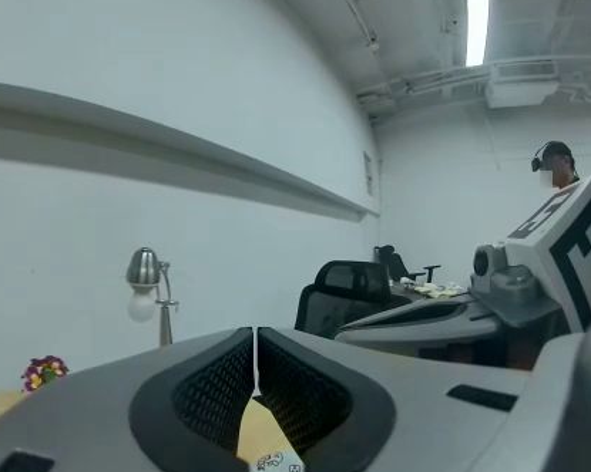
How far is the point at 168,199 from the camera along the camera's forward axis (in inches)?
28.30

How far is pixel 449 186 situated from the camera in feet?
9.667

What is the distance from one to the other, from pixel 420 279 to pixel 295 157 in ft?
9.131

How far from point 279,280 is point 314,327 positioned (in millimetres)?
423

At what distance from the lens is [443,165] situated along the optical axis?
2.975 metres

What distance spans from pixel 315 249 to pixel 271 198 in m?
0.661

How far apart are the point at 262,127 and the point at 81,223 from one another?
887 millimetres

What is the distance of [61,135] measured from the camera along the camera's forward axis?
0.372 metres

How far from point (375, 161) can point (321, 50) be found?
1872 millimetres

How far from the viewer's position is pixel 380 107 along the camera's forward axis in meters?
3.094

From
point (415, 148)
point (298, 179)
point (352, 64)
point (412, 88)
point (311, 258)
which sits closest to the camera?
point (298, 179)

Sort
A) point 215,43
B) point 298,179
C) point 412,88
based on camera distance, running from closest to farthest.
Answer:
point 215,43 → point 298,179 → point 412,88

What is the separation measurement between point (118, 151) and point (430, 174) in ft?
12.315

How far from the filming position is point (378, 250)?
3.219m

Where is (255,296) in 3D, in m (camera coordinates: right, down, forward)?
(-0.211, 0.334, 1.140)

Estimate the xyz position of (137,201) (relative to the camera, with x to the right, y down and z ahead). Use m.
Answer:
(-0.545, -0.117, 0.612)

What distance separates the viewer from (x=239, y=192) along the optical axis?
1.046 meters

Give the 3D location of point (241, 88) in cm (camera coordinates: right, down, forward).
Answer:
(-23.2, -69.3, 85.0)

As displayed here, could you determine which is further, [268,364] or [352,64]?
[352,64]

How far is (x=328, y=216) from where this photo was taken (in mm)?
1981

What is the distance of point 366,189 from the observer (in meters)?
2.687

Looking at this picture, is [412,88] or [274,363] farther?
[412,88]
